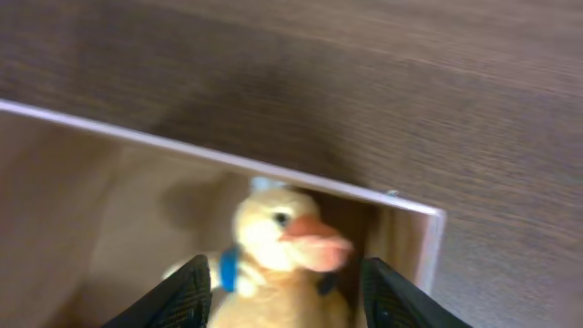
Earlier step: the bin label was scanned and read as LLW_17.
### Looking at this photo, what's the depth of pixel <419, 110>?
around 204 mm

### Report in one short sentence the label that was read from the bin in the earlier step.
The bin label was read as LLW_17.

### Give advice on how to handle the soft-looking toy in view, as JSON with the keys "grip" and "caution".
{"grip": "close the fingers gently around the body", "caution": "avoid knocking the toy against the nearby wall while lifting"}

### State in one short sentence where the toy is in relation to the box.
The toy duck is inside the box.

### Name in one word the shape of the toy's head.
Round

### how far is pixel <525, 237> from the duck at <274, 246> in real life
around 165 mm

